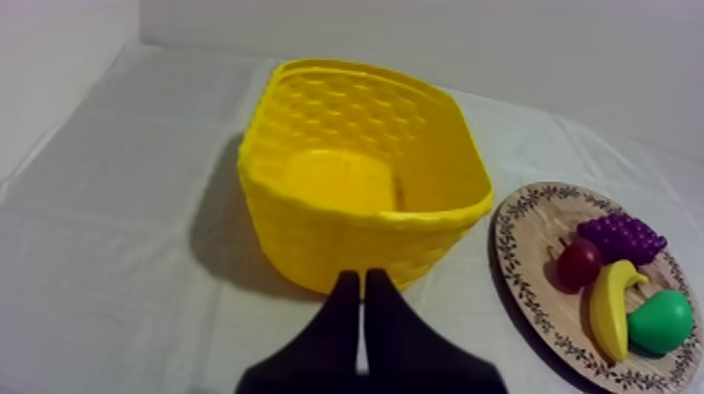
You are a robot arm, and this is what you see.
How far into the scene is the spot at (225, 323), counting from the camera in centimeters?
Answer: about 29.2 cm
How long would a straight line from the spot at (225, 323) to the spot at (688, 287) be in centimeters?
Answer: about 57.8 cm
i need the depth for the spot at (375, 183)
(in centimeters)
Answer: about 45.6 cm
